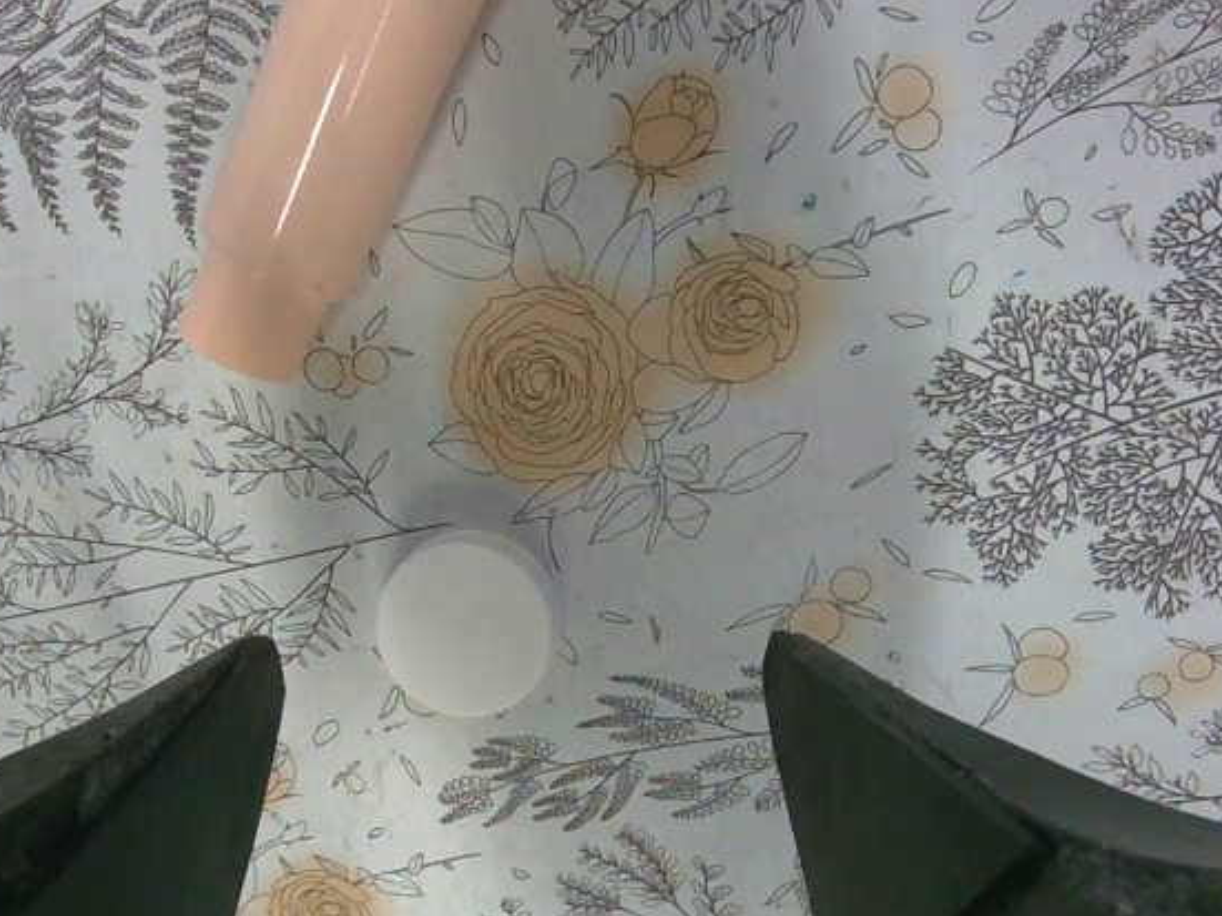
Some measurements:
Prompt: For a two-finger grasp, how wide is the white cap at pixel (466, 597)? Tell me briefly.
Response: The width of the white cap at pixel (466, 597) is 3.9 centimetres.

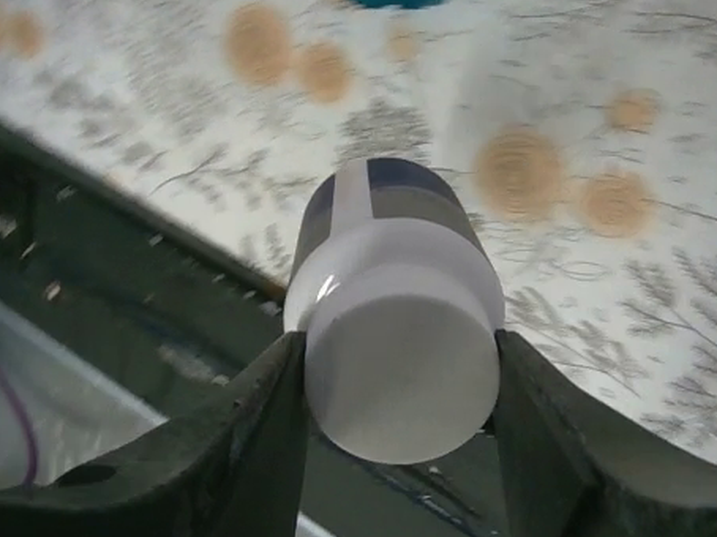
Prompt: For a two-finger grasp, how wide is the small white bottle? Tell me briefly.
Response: The width of the small white bottle is 4.7 centimetres.

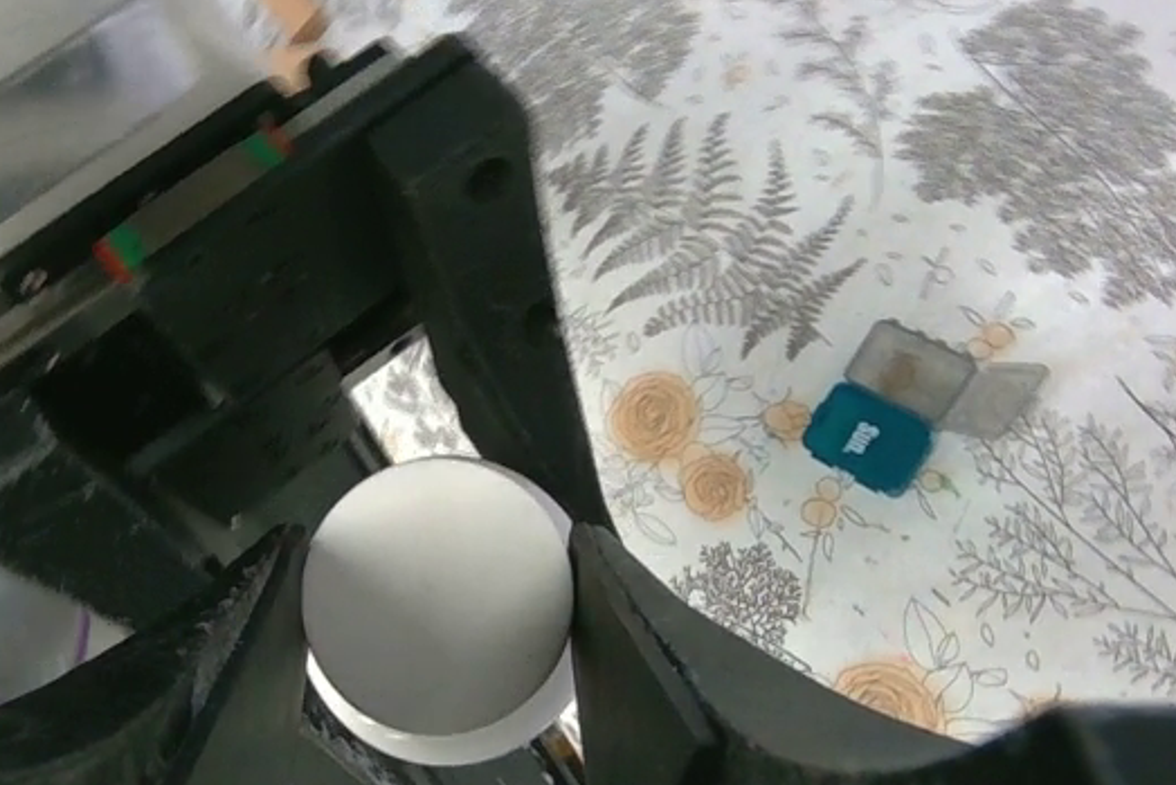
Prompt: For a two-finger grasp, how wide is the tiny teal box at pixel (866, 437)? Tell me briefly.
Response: The width of the tiny teal box at pixel (866, 437) is 4.2 centimetres.

